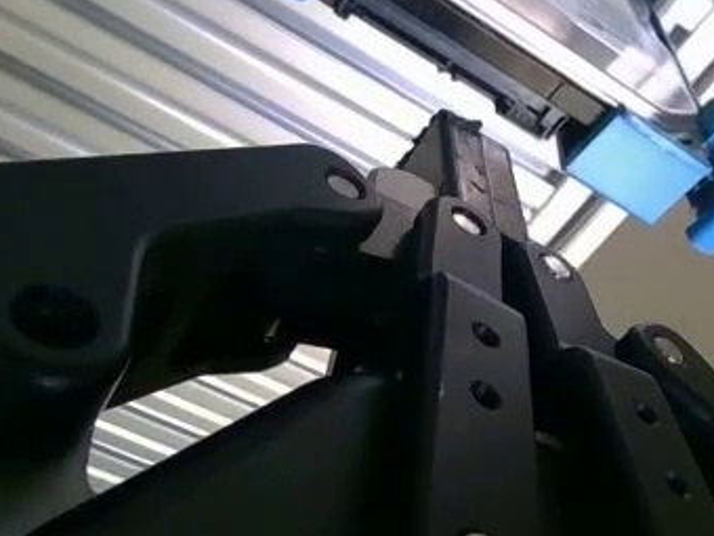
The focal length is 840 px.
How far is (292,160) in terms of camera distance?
0.11 m

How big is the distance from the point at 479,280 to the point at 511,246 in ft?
0.07

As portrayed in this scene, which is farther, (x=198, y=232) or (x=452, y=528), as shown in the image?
(x=198, y=232)

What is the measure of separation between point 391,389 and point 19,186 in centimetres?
4.3

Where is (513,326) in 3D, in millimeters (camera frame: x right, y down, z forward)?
(19, 7, 100)

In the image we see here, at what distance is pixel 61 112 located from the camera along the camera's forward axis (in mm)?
365

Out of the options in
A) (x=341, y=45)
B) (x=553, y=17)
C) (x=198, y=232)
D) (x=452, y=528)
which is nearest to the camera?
(x=452, y=528)

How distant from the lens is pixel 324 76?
13.59 inches

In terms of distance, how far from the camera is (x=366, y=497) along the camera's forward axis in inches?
3.10

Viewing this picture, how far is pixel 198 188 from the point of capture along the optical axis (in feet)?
0.32

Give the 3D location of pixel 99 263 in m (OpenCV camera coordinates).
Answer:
(-0.024, -0.001, 0.081)

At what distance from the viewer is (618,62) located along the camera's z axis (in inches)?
7.30

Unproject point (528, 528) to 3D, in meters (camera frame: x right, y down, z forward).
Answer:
(0.015, 0.023, 0.073)

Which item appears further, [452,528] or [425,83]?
[425,83]

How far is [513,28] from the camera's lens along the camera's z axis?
16.5cm

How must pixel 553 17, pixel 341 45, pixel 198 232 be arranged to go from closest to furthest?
1. pixel 198 232
2. pixel 553 17
3. pixel 341 45

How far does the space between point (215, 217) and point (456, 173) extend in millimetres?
56

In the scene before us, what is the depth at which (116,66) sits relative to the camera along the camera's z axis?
350 millimetres

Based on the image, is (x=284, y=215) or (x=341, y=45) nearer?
(x=284, y=215)

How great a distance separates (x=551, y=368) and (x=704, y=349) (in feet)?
5.02

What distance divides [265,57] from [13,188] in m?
0.27

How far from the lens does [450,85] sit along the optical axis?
34.2 cm

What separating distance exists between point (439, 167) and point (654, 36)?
112 millimetres
